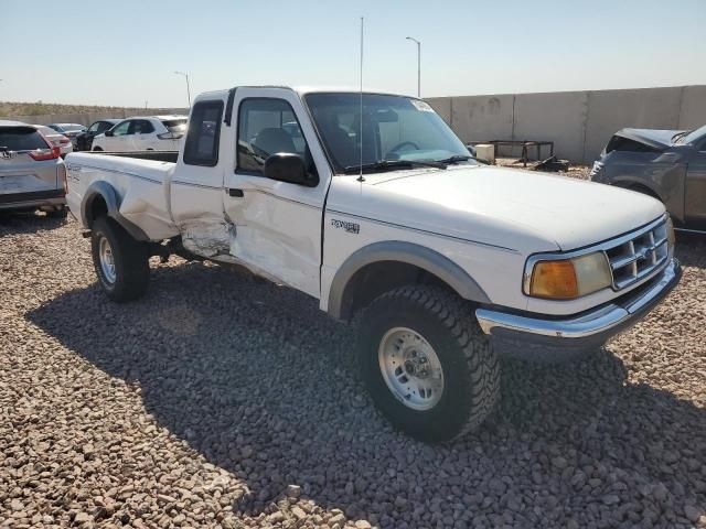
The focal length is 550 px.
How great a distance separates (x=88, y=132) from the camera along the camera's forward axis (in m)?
20.1

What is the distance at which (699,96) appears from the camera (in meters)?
15.1

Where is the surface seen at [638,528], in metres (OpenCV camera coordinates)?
(1.33, 1.23, 2.56)

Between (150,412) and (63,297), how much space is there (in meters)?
3.03

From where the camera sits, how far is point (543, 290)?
2643mm

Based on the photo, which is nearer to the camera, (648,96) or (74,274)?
(74,274)

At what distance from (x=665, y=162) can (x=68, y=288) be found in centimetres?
745

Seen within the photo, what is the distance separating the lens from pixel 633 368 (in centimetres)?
404

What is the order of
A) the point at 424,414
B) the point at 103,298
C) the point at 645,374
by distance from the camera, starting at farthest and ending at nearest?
the point at 103,298, the point at 645,374, the point at 424,414

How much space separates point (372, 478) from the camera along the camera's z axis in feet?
9.73

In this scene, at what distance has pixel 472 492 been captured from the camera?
112 inches

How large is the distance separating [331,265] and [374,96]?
1570 mm

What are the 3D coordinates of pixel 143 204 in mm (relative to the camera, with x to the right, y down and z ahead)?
(-1899, -546, 4992)

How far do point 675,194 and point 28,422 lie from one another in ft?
23.9

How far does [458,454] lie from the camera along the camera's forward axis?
123 inches

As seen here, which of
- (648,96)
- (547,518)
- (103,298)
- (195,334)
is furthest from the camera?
(648,96)

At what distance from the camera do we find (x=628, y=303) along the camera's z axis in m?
2.95

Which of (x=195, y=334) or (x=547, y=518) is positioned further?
(x=195, y=334)

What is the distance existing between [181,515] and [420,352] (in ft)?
4.97

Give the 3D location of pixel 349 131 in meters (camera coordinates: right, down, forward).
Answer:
(-0.03, -0.92, 3.81)

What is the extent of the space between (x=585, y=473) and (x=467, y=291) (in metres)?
1.18

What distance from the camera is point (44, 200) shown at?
930cm

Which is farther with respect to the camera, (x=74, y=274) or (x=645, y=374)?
(x=74, y=274)
